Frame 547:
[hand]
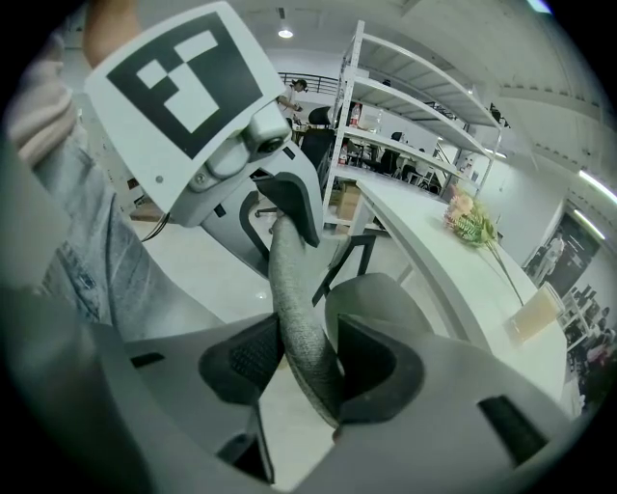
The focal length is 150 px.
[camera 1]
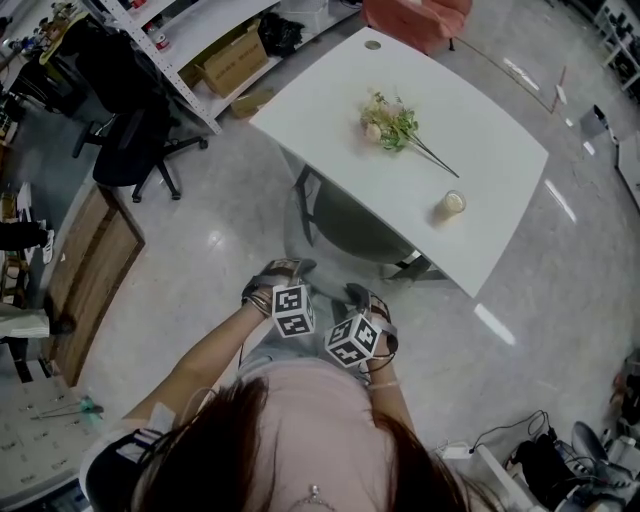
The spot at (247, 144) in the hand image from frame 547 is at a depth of 0.080 metres.
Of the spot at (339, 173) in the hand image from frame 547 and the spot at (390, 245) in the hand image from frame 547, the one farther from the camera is the spot at (390, 245) in the hand image from frame 547.
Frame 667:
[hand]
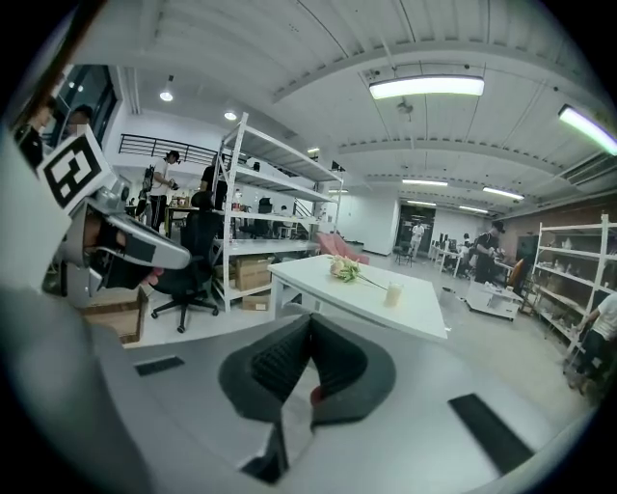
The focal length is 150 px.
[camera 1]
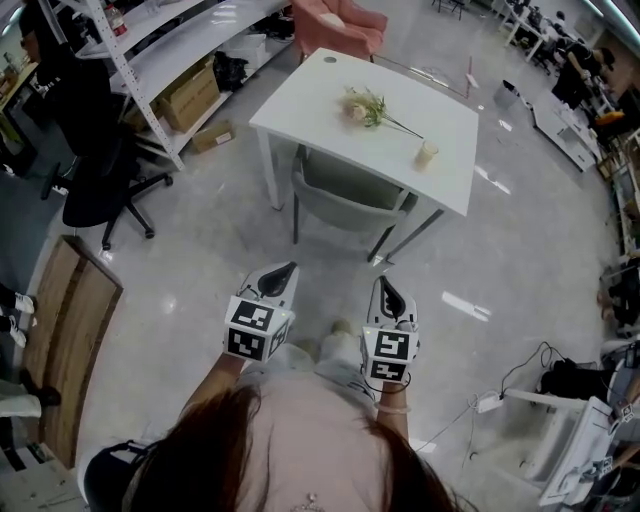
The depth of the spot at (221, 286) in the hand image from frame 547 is 0.916 metres.
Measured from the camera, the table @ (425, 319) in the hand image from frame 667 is 0.378 metres away.
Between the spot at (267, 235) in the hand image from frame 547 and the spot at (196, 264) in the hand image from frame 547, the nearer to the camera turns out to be the spot at (196, 264) in the hand image from frame 547.
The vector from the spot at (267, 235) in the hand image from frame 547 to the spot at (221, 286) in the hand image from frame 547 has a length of 0.652 metres.
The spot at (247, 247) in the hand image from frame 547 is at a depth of 0.116 metres.
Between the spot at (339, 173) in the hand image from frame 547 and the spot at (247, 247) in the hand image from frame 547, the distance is 1.266 metres.
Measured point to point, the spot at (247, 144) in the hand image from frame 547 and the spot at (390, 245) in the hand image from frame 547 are 1.781 metres apart.
